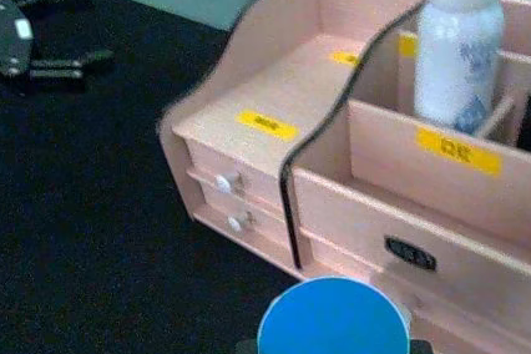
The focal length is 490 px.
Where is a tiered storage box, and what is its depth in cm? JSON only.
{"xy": [464, 203], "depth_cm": 28.8}
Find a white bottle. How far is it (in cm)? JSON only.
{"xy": [460, 28], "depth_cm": 24.2}
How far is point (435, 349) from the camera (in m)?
0.282
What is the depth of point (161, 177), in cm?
43.8
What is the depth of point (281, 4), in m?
0.379
